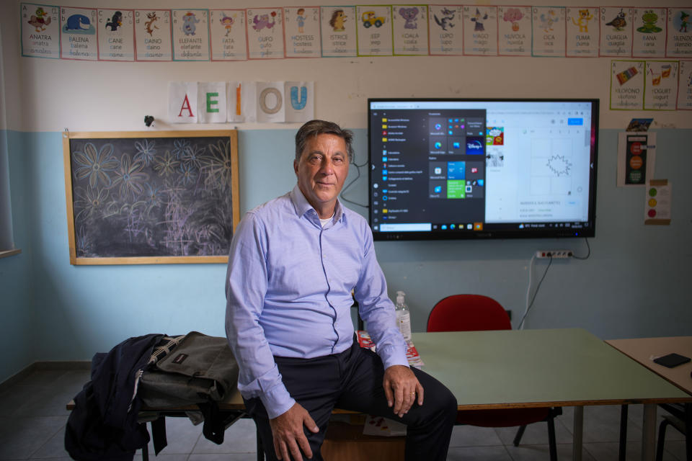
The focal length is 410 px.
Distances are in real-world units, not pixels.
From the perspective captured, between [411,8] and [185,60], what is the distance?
5.25 ft

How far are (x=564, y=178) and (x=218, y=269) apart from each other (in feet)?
8.33

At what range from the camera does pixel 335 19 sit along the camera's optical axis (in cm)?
284

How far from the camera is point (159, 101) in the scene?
288cm

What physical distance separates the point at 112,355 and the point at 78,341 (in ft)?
6.83

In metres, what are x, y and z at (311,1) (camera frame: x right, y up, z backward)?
(-0.23, 1.57, -2.82)

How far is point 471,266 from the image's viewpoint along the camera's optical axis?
9.96 ft

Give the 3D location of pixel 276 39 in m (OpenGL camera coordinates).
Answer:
(-0.48, 1.31, -2.84)

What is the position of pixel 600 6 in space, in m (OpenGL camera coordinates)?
(1.79, 1.58, -2.90)

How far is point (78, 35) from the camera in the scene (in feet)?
9.29

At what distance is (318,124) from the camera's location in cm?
151

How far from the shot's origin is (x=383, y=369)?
1521mm

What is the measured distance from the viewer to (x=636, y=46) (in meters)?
2.93

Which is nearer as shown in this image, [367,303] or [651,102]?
[367,303]

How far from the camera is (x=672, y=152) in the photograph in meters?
3.00

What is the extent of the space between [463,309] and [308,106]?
173cm

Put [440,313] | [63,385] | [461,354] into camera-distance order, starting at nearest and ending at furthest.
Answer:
[461,354]
[440,313]
[63,385]

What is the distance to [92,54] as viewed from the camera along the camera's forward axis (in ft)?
9.35

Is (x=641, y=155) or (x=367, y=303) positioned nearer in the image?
(x=367, y=303)

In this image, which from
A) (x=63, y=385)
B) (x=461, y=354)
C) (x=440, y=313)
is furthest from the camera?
(x=63, y=385)

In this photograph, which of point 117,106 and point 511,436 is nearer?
point 511,436

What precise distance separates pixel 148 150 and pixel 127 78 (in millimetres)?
516

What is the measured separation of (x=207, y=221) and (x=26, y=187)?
1.30m
